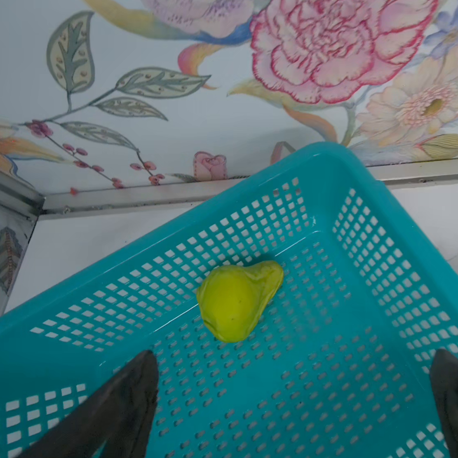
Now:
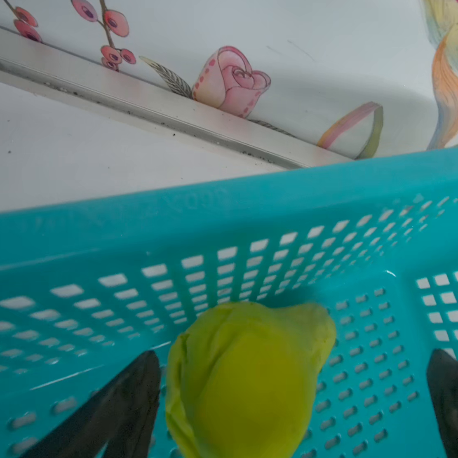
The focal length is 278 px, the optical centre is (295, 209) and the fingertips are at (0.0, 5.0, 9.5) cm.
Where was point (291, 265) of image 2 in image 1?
[234, 241]
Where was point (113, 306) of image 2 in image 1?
[155, 281]
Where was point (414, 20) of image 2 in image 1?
[263, 104]
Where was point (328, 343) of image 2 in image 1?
[274, 274]
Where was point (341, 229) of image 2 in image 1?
[238, 216]
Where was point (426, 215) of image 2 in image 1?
[289, 195]
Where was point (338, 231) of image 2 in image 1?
[237, 218]
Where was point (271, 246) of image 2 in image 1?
[209, 233]
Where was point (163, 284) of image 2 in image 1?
[166, 266]
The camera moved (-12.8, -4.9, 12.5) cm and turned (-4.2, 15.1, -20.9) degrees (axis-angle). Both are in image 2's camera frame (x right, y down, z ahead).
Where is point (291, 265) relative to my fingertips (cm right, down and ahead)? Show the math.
Same point in image 1: (234, 241)
Lens distortion: small
Corrected for the turn = (234, 241) rotated by (4.2, -15.1, 20.9) degrees = (148, 183)
Shift in x = 148 - 291 = -143 px
Pixels from centre = 148 - 295 = -147 px
Depth = (focal length · move right - pixels from centre · move ahead) / shift = (278 · (-12.8) - (-147) · 12.5) / (-143) = (-3558.4 - (-1837.5)) / (-143) = -1720.9 / (-143) = 12.0 cm
Right of the camera ≈ -0.2 cm
Down from the camera ≈ 2.2 cm
Offset = (right, down, depth) - fingertips = (-0.2, 2.2, 12.0) - (0.0, 5.0, 9.5) = (-0.2, -2.8, 2.5) cm
Is that point where the fingertips would close? no
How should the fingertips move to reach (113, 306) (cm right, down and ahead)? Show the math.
Same point in image 1: (155, 281)
Lens distortion: small
Corrected for the turn = (155, 281) rotated by (4.2, -15.1, 20.9) degrees = (32, 193)
Shift in y = 193 - 306 = -113 px
Pixels from centre = 193 - 209 = -16 px
Depth = (focal length · move down - pixels from centre · move ahead) / shift = (278 · (-4.9) - (-16) · 12.5) / (-113) = (-1362.2 - (-200)) / (-113) = -1162.2 / (-113) = 10.3 cm
Right of the camera ≈ -6.8 cm
Down from the camera ≈ 3.4 cm
Offset = (right, down, depth) - fingertips = (-6.8, 3.4, 10.3) - (0.0, 5.0, 9.5) = (-6.8, -1.6, 0.8) cm
Is that point where the fingertips would close? no
